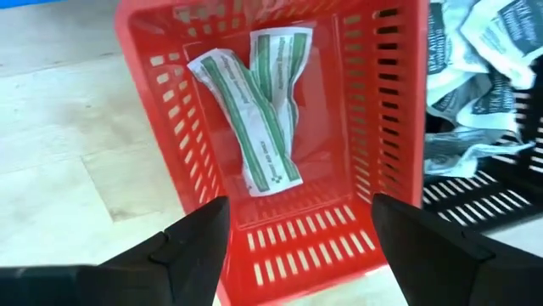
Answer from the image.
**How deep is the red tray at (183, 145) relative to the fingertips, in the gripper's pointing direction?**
0.018 m

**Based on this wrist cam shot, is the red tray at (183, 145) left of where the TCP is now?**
yes

